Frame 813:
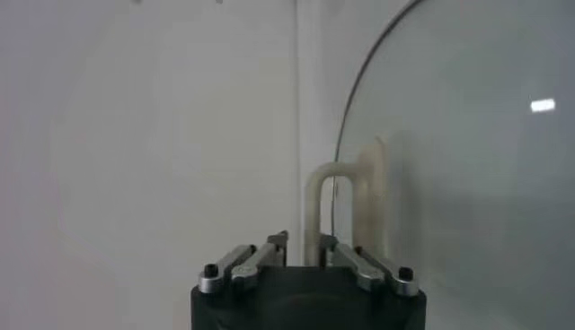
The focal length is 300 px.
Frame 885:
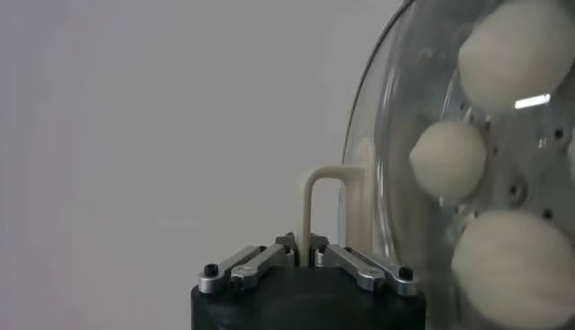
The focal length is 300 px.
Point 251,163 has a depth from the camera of 53 cm.
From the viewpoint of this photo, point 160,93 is 53 cm away.
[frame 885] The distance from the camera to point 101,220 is 52 cm.
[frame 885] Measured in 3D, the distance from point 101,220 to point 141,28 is 35 cm.
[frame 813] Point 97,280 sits 51 cm from the camera.
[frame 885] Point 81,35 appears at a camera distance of 53 cm.
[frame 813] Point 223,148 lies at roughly 53 cm from the camera.
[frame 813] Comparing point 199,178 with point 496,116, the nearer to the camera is point 496,116.
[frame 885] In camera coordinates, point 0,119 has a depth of 52 cm.
